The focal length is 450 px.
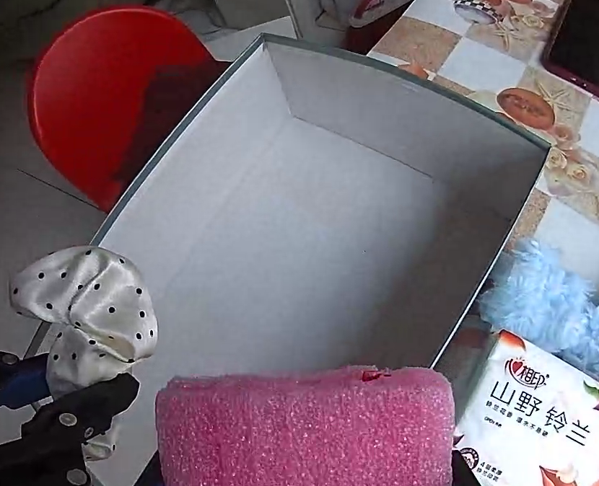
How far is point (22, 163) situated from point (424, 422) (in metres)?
1.586

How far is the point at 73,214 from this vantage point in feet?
3.754

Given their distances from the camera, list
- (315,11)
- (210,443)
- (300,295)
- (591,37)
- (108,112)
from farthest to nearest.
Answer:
1. (315,11)
2. (108,112)
3. (591,37)
4. (300,295)
5. (210,443)

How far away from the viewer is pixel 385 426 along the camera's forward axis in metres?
0.089

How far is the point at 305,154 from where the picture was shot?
35.9 cm

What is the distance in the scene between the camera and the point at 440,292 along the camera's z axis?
293 millimetres

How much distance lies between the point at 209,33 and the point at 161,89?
27.92 inches

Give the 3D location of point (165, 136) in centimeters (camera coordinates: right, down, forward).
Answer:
(-22.3, -18.7, 71.8)

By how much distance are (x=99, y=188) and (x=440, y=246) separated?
1.978 ft

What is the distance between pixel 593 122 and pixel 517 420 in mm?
279

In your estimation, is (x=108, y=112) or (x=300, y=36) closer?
(x=108, y=112)

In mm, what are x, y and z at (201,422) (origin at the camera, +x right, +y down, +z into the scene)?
(-22, 39, 92)

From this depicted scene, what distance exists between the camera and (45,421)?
13.1cm

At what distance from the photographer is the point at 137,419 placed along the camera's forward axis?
280mm

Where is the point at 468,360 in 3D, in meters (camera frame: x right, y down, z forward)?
(0.100, 0.066, 0.241)

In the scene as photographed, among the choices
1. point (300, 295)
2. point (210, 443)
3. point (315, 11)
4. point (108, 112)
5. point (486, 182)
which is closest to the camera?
point (210, 443)

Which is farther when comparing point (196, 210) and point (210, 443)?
point (196, 210)

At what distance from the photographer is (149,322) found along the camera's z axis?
0.173 meters

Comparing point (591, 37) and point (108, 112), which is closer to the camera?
point (591, 37)

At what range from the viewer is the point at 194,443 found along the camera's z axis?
0.091 metres

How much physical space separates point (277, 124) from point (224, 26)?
43.65 inches

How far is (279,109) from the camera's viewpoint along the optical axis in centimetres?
35.7

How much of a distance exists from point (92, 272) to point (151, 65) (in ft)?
2.037
